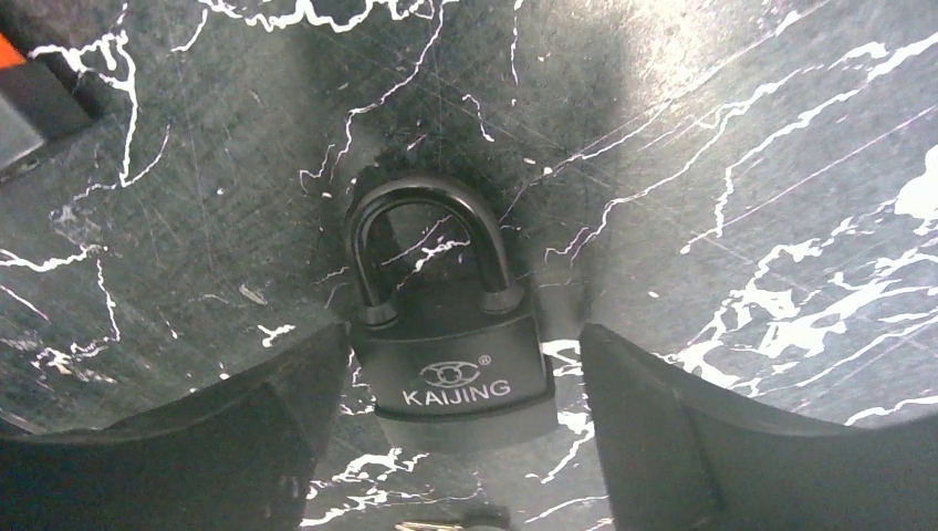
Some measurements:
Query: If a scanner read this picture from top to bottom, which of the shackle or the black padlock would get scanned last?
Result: The black padlock.
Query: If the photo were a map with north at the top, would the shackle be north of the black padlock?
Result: Yes.
